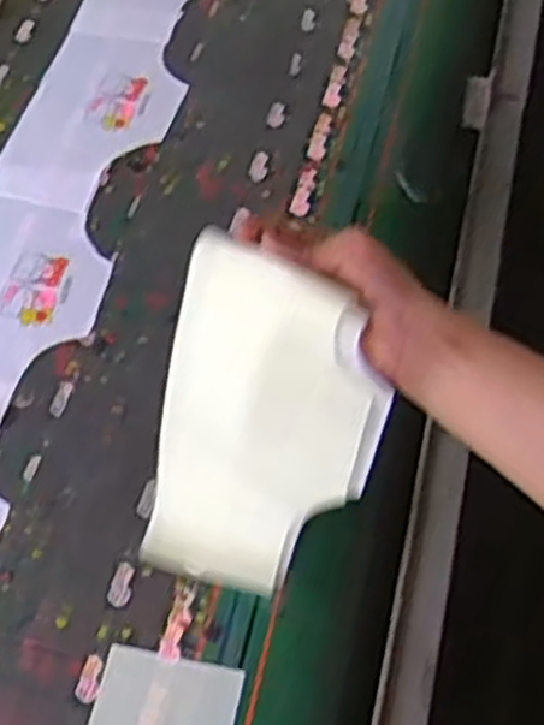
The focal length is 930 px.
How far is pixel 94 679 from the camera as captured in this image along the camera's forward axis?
0.65m

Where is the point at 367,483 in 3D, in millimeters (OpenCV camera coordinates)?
(64, 84, 623)

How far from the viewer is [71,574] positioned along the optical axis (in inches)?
27.31

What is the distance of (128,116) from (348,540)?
1.750 ft

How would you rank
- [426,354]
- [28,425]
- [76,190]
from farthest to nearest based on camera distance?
[76,190]
[28,425]
[426,354]

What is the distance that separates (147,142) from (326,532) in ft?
1.59

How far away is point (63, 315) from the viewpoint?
2.743 ft

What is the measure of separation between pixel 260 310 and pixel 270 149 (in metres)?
0.41

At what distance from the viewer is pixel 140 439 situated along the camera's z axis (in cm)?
75.7

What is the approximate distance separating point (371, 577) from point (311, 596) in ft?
0.15

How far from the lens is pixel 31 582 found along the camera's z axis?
68.9cm

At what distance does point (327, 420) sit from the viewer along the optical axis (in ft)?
2.00

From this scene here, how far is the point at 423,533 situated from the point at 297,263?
223 mm

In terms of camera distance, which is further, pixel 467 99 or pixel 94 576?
pixel 467 99

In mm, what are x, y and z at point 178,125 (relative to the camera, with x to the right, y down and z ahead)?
(-96, -234, 981)

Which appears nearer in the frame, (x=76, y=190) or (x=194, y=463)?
(x=194, y=463)

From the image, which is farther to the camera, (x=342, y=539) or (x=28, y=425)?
(x=28, y=425)

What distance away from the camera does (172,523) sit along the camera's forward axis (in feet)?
2.13

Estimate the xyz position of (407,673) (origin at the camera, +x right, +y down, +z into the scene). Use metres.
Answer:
(0.098, 0.226, 0.649)

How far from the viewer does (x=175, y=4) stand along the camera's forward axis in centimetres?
109.6

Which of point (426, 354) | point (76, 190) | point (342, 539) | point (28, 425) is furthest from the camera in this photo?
point (76, 190)

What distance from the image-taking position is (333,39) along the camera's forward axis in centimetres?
105.0

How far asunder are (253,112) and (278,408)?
18.07 inches
